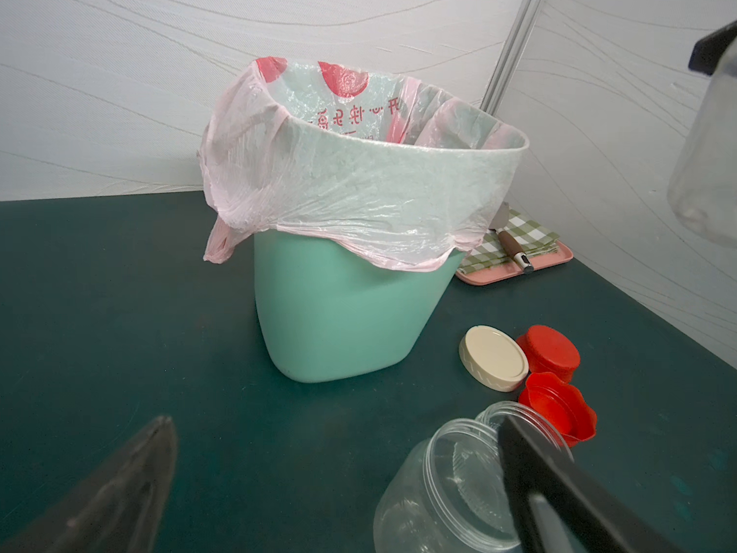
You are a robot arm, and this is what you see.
The left/right gap between the gripper fingers and the beige lid measures 19.4 centimeters to the right.
Measured sideways from the fingers, the position of the jar @ (444, 508) is 6.2 centimeters to the right.
Counting only the direction the gripper points, the jar @ (444, 508) is ahead of the jaw tips by 4.3 centimeters.
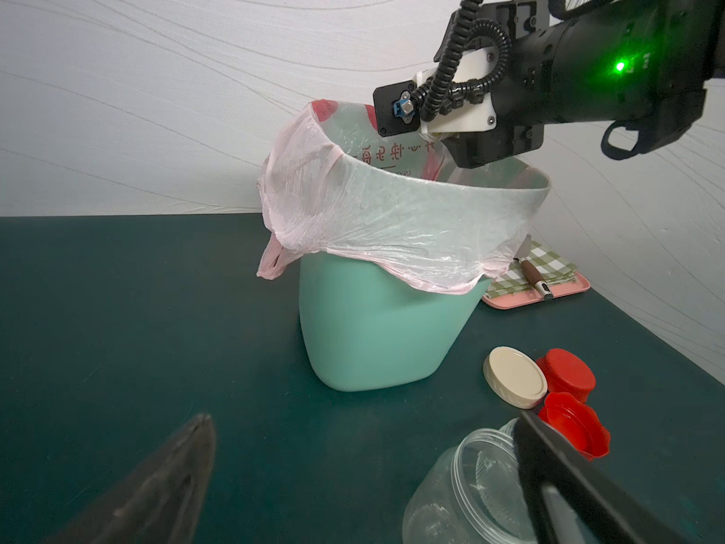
The left/right gap between the gripper fingers and the jar measures 6.5 centimeters to the right.
Measured sideways from the fingers, the position of the beige lid is 20.4 centimeters to the right.
Counting only the direction the gripper points, the beige lid is ahead of the jaw tips by 23.9 centimeters.
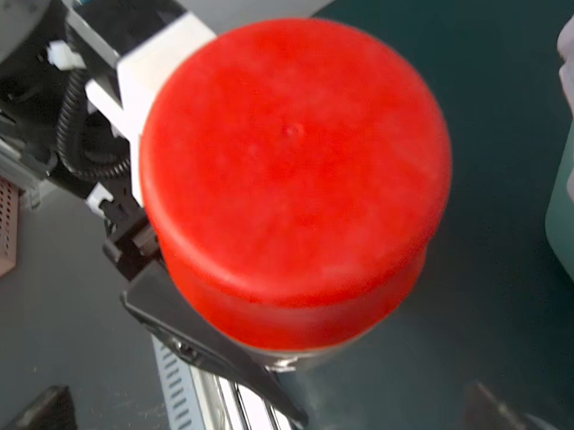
The left/right gap between the gripper fingers and the red lid measures 0.6 centimeters to the right.
Counting only the direction the gripper points, the red lid is ahead of the jaw tips by 0.8 centimeters.
